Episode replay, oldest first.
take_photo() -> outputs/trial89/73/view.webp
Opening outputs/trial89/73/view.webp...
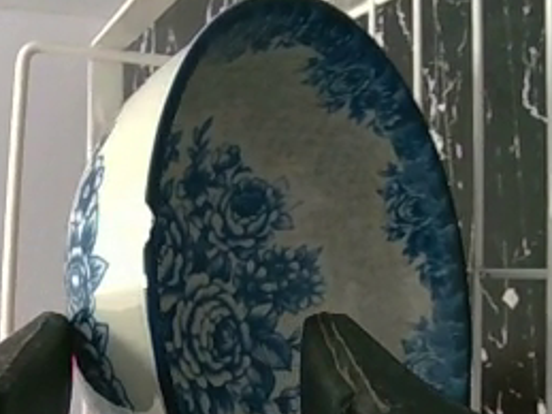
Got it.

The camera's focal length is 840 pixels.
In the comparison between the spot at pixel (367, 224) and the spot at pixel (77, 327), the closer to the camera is the spot at pixel (77, 327).
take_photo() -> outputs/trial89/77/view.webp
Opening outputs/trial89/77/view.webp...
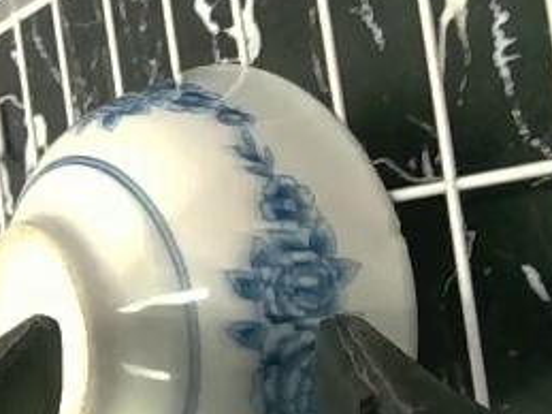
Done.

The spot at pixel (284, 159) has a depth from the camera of one hundred seventy-three millimetres.
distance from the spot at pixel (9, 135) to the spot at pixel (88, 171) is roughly two hundred nineteen millimetres
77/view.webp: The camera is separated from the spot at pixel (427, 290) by two hundred twenty-eight millimetres.
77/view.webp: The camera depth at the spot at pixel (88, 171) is one hundred seventy-four millimetres.
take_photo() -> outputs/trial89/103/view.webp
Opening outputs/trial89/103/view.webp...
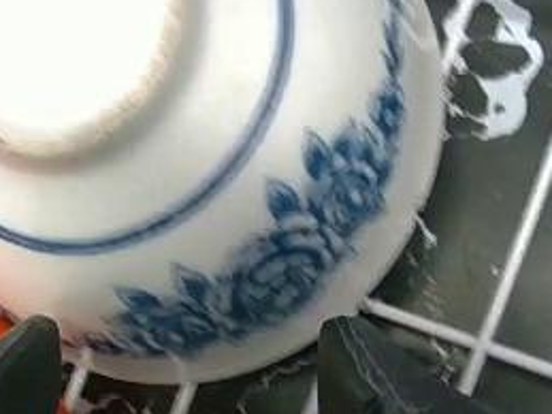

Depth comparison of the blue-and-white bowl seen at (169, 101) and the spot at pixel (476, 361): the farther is the spot at pixel (476, 361).
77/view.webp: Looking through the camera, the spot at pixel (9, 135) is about three hundred seventy-six millimetres away.
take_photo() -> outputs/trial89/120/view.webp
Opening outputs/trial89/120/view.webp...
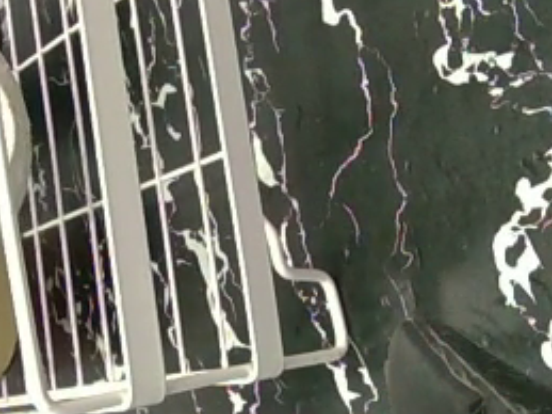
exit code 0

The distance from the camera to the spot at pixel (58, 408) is two hundred thirty-nine millimetres.
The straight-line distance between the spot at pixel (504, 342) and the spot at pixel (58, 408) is one hundred forty-nine millimetres.
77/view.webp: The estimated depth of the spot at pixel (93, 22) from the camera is three hundred twenty-eight millimetres.
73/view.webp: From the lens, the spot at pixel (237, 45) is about one hundred seventy-seven millimetres away.
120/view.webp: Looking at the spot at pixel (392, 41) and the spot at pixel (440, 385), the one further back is the spot at pixel (392, 41).
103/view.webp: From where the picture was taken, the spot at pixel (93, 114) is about one hundred thirty-three millimetres away.
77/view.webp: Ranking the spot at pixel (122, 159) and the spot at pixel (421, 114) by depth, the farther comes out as the spot at pixel (421, 114).
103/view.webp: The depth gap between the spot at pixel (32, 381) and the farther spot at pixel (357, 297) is thirty-eight millimetres.
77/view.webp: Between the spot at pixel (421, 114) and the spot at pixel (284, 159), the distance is sixty-seven millimetres.
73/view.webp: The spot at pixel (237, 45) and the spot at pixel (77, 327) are seventy millimetres apart.
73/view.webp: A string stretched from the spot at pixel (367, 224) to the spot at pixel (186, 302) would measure fifty-seven millimetres.
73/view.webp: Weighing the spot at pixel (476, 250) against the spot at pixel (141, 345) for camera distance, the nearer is the spot at pixel (141, 345).
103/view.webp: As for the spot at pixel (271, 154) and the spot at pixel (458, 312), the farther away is the spot at pixel (458, 312).
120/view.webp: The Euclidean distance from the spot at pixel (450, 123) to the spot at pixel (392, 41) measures forty millimetres.
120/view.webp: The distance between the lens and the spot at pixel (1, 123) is two hundred fifty-two millimetres.
